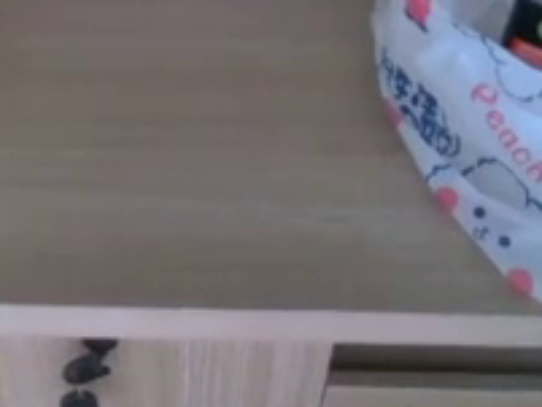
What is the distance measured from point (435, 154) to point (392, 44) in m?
0.074

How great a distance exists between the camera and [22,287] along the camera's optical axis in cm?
46.8

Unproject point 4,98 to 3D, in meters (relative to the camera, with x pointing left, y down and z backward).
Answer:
(0.176, -0.068, -0.575)

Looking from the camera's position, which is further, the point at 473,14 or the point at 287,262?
the point at 473,14

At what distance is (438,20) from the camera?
512 mm

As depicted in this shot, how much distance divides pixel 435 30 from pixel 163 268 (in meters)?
0.200

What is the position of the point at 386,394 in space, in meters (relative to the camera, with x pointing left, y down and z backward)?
(-0.070, 0.120, -0.557)

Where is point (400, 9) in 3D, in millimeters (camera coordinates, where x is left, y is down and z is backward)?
(-73, -111, -539)

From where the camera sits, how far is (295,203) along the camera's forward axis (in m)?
0.535

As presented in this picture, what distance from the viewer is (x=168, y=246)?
0.501 meters

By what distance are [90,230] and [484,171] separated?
0.731 feet

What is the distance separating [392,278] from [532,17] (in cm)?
19.8

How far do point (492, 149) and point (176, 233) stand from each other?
17.9 centimetres

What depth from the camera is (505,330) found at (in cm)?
49.4

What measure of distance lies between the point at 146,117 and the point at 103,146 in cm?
3.8

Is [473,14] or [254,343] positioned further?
[473,14]

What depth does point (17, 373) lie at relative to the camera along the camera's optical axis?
513 millimetres

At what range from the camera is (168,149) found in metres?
0.556

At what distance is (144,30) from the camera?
63.8cm

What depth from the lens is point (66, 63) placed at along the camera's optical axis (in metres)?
0.605

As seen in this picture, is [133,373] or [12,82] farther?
[12,82]
